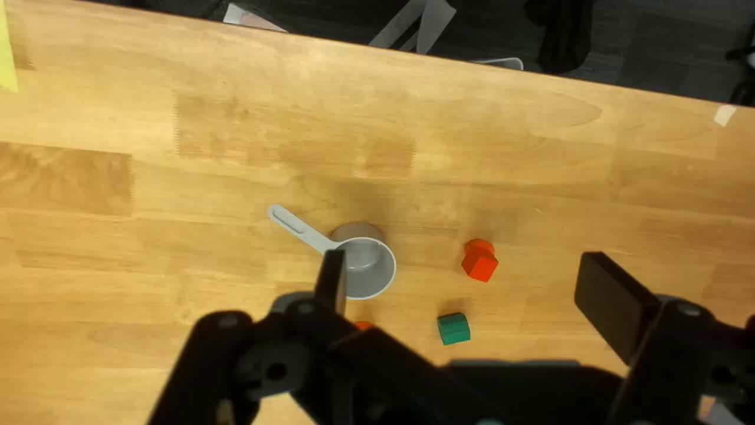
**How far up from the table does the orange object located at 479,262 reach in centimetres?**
5.4

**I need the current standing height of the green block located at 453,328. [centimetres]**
3.5

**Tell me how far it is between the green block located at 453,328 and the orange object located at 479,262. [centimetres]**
12.5

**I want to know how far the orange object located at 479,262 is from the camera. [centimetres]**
53.6

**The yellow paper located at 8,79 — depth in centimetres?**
43.5

